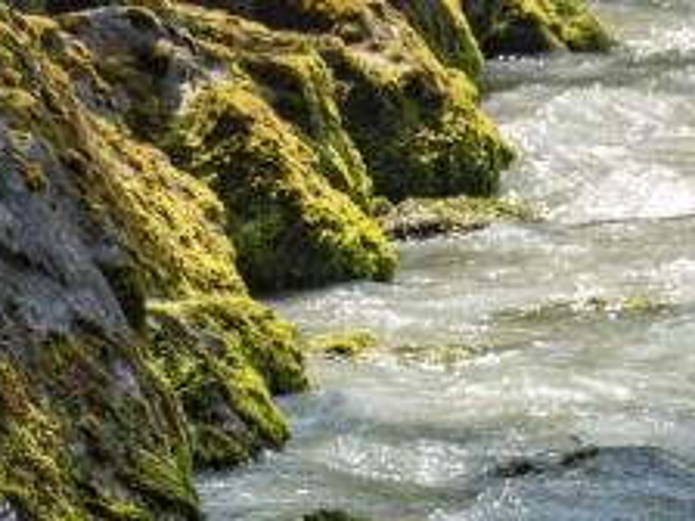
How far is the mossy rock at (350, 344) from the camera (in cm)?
2834.4
